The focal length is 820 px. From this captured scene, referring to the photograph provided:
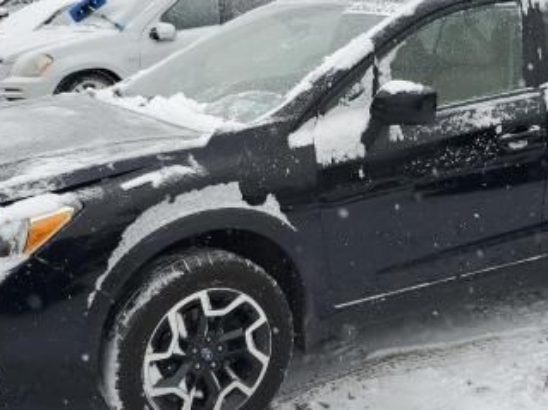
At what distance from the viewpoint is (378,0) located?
3587 millimetres

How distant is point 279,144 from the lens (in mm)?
3025

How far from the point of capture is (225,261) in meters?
2.88

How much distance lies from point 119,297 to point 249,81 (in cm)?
123

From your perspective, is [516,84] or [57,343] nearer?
[57,343]

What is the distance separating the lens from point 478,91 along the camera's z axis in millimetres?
3449

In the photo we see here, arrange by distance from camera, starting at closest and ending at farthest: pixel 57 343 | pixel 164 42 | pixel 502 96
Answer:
pixel 57 343, pixel 502 96, pixel 164 42

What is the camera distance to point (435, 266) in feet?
11.1

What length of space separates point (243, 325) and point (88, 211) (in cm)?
70

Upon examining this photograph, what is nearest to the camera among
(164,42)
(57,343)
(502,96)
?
(57,343)

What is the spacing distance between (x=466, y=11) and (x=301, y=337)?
5.10ft

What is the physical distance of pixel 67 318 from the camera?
8.86 ft

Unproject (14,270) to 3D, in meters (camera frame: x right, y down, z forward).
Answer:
(-0.82, 0.21, 2.63)

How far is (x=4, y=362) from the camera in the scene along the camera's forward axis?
267 centimetres

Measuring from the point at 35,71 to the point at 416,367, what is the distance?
19.5ft

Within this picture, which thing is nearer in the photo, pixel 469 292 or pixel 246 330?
pixel 246 330

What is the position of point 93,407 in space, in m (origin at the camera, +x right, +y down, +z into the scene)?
(-0.62, 0.70, 2.86)

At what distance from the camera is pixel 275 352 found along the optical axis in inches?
120

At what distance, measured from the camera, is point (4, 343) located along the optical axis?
104 inches

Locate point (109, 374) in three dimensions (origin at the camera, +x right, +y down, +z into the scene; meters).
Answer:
(-0.56, 0.58, 2.80)

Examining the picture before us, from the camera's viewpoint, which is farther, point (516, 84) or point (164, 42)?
point (164, 42)

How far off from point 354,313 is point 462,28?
1.30 metres

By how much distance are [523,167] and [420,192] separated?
56cm
